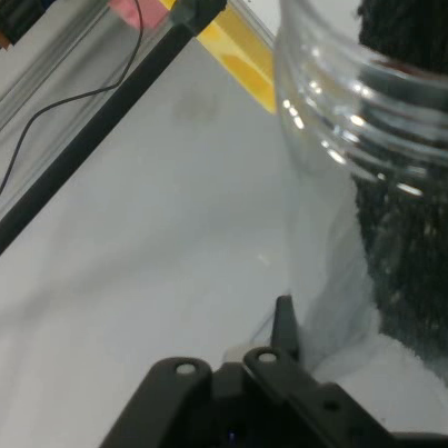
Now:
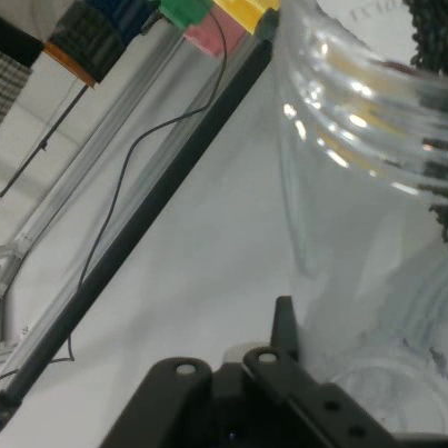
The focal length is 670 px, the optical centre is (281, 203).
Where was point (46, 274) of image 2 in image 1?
out of view
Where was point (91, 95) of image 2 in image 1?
[4, 56]
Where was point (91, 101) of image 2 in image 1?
[4, 63]
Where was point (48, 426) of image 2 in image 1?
out of view
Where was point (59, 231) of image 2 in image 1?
out of view
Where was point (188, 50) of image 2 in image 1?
[111, 20]
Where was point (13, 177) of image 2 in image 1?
out of view
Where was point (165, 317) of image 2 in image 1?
[63, 297]
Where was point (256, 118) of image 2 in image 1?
[176, 98]
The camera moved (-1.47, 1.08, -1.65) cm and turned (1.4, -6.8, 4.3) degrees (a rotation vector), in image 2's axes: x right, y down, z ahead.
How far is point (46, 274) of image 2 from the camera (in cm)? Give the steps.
Same point in image 1: out of view, so can't triangulate
Depth by eye ≈ 258.1 cm
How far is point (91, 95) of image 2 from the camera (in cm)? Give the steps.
Same point in image 1: (4, 56)
Lens distortion: small
With the camera's turn undone = (4, 56) rotated by (-1.4, 6.8, -4.3) degrees = (85, 96)
Disparity in x = 85 − 91 = -6 px, too small to triangulate
Depth by eye ≈ 320.3 cm
